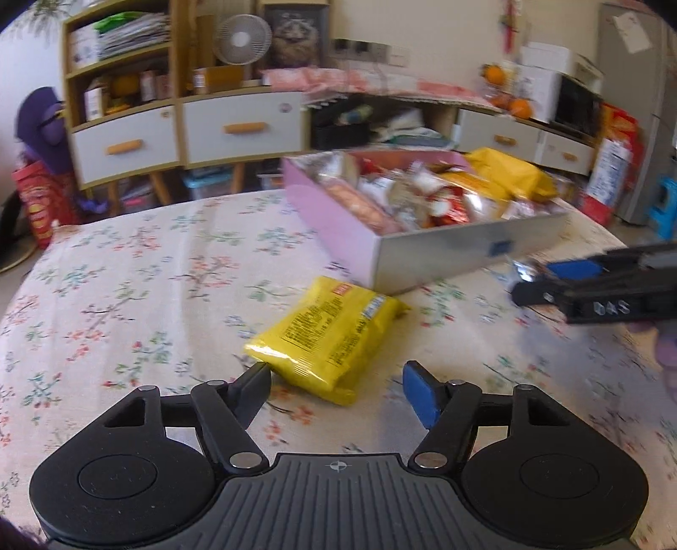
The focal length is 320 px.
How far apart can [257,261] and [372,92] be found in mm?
884

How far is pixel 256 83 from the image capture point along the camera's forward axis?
0.828 metres

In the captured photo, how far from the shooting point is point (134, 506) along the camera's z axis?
0.038m

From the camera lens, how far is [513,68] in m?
1.045

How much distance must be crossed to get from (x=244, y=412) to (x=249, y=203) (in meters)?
0.270

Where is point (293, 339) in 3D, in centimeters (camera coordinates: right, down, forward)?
(-2.2, 2.2, 14.7)

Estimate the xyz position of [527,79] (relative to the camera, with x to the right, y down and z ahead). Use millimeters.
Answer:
(871, -992, 1025)

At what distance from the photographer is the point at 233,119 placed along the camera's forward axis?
80.0cm

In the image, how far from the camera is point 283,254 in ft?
0.827

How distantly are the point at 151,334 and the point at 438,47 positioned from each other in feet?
4.825

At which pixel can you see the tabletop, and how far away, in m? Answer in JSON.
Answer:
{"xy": [127, 296], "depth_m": 0.203}

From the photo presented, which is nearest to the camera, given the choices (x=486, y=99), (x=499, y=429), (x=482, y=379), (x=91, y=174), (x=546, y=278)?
(x=499, y=429)

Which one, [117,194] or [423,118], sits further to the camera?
[423,118]

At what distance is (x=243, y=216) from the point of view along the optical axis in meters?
0.302

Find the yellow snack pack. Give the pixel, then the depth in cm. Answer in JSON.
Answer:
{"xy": [328, 331], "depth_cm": 15.1}

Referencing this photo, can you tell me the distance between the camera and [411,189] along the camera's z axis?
0.805ft

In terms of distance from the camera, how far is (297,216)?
304mm

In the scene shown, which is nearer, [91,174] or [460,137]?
[91,174]

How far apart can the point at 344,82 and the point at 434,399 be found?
100.8cm
